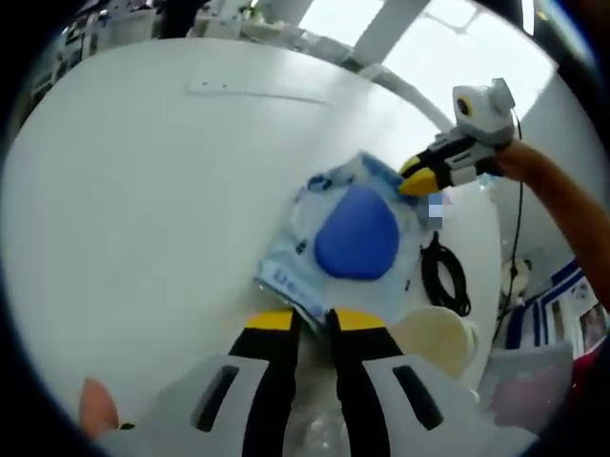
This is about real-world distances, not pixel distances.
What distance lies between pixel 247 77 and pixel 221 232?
33.4cm

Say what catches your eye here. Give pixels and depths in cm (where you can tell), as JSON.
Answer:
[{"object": "white table", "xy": [123, 190]}, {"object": "clear plastic bag", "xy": [353, 242]}, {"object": "clear bottle", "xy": [315, 434]}, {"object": "coiled black cable", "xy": [446, 277]}, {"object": "paper cup", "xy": [433, 338], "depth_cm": 10.1}]

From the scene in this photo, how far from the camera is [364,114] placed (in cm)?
43.6

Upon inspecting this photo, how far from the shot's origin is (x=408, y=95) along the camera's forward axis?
6.302 ft

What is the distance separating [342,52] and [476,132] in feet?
8.060

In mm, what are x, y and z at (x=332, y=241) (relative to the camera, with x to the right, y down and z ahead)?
(15, 13, 155)

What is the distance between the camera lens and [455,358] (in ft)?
0.265

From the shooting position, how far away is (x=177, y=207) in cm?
12.4

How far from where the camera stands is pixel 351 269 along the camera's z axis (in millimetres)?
148

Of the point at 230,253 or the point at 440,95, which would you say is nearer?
the point at 230,253

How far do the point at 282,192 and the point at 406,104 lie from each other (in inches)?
59.65

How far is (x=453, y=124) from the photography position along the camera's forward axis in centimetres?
164.5

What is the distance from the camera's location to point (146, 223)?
0.105 metres

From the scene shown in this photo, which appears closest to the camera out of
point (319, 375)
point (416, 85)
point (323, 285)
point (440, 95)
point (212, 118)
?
point (319, 375)

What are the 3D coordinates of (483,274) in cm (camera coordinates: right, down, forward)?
(36.1, 10.7, 30.4)

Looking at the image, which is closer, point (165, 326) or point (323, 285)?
point (165, 326)

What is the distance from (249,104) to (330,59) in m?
2.369

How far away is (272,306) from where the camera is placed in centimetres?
12.0
